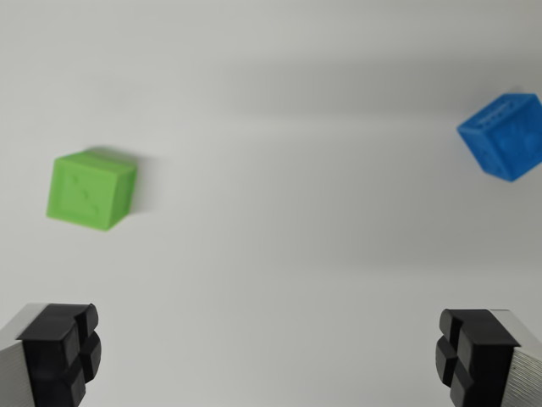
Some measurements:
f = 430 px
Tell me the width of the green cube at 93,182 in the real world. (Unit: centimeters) Close to 7.1 centimeters.
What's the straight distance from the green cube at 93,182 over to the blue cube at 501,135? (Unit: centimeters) The distance is about 35.4 centimeters.
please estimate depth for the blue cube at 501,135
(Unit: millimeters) Maybe 367 millimeters.
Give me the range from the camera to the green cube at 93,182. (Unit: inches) 14.8 inches or so.
